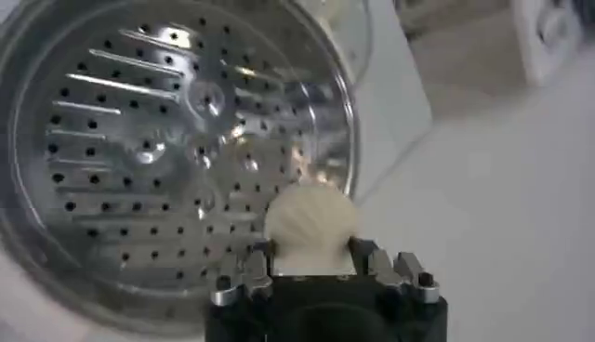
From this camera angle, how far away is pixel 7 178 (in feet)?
0.712

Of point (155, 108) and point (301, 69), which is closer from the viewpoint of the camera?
point (155, 108)

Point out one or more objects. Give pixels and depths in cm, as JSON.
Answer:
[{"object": "perforated floor", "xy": [138, 157], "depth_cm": 27.3}]

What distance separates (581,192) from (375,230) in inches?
11.33

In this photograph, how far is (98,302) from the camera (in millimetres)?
210

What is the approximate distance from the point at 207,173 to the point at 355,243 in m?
0.177

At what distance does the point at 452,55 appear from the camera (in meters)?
1.041

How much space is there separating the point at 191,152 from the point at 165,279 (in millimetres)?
126

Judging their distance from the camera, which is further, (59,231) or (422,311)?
(59,231)

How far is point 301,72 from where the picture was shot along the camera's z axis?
34.4 centimetres

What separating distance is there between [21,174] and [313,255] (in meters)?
0.226

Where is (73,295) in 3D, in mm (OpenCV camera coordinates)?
(-149, 79, 197)

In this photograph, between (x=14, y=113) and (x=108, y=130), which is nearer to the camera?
(x=14, y=113)

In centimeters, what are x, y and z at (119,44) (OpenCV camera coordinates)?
(-15.5, -11.2, 25.7)

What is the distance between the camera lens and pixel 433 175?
0.582 m

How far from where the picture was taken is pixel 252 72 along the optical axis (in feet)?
1.072

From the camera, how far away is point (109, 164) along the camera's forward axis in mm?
261

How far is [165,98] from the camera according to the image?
281 mm
